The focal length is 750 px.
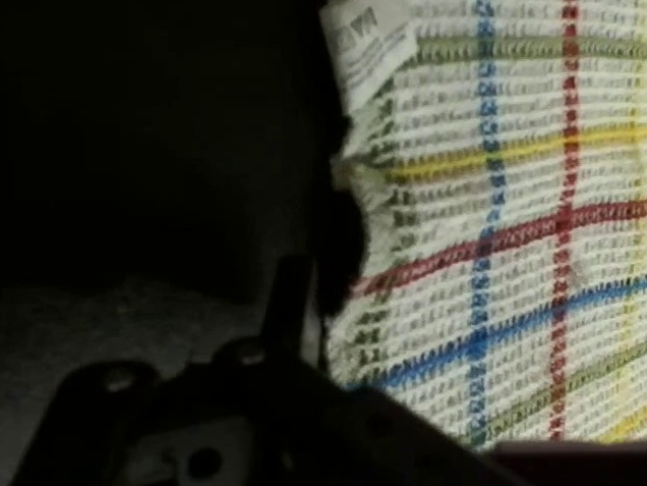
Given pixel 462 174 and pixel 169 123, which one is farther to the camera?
pixel 462 174

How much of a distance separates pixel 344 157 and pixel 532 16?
81 mm

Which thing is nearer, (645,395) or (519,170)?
(519,170)

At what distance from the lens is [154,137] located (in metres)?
0.142

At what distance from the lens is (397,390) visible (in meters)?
0.190

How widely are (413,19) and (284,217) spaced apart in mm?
59

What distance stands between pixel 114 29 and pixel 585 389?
19.5 centimetres

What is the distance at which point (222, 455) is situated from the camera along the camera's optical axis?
119 mm

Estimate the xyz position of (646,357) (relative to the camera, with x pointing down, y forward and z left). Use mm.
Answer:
(44, 280, -124)

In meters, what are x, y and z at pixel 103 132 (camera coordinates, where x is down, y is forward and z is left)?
(-0.020, 0.136, 0.039)

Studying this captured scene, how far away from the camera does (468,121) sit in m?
0.196

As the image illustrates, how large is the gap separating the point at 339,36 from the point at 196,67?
32 millimetres

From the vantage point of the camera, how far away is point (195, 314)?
0.503 ft

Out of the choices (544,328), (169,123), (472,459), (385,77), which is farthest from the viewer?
(544,328)

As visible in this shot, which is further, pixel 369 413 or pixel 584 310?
pixel 584 310

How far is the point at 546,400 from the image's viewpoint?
0.237 meters

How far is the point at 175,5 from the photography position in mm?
141

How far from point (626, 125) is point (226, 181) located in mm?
158

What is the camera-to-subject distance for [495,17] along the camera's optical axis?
197mm

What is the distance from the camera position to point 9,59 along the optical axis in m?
0.125

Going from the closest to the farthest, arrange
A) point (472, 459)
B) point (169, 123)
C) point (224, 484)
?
1. point (472, 459)
2. point (224, 484)
3. point (169, 123)

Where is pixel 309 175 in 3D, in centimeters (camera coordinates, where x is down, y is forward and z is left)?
(-1.5, 16.7, 0.3)

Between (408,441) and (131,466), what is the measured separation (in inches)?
1.47
